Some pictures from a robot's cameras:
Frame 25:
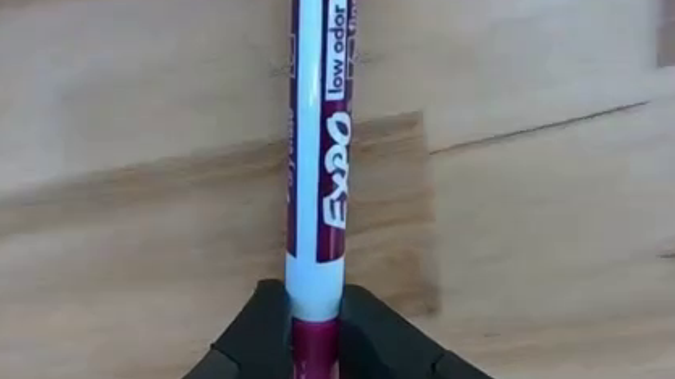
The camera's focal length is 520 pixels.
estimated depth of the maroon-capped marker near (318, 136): 8.2 centimeters
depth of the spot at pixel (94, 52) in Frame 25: 8.8 centimeters
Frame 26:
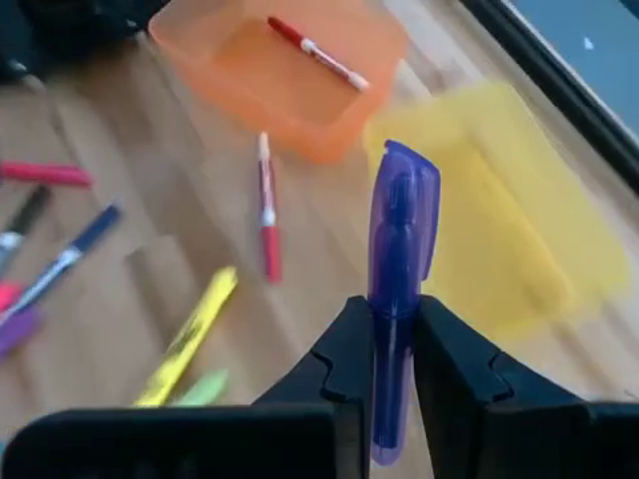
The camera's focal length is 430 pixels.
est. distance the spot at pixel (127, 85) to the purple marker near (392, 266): 41.1 centimeters
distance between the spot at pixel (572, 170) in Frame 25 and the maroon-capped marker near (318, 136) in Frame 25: 5.1 centimeters
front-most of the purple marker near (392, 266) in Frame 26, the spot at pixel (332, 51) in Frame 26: The purple marker near (392, 266) in Frame 26
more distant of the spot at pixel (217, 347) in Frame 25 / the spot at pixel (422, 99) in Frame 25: The spot at pixel (422, 99) in Frame 25
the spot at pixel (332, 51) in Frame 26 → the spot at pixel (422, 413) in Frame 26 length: 39.5 centimeters
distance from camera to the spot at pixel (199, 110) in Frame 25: 9.3 centimeters
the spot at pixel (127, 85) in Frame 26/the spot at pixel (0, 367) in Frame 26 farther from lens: The spot at pixel (127, 85) in Frame 26
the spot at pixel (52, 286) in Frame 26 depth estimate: 35.2 centimeters
